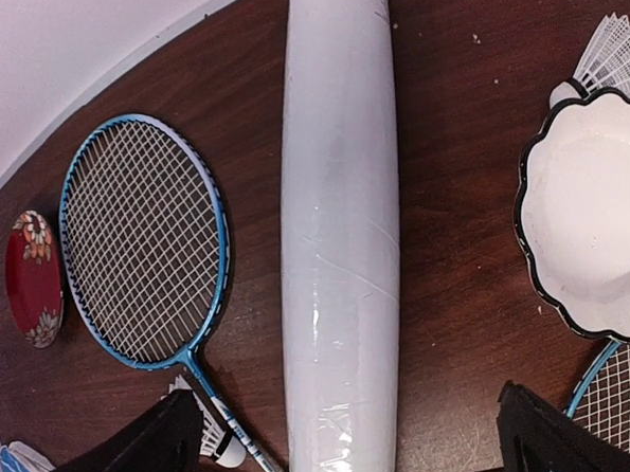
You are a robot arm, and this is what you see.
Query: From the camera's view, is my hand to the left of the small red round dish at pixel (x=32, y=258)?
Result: no
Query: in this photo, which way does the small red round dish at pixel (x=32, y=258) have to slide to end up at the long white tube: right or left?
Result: right
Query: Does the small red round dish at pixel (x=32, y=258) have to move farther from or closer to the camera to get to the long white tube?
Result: closer
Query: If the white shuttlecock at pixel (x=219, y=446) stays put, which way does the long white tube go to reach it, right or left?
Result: left
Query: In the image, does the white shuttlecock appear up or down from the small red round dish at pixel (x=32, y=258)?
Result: down
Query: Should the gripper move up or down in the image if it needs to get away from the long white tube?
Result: down
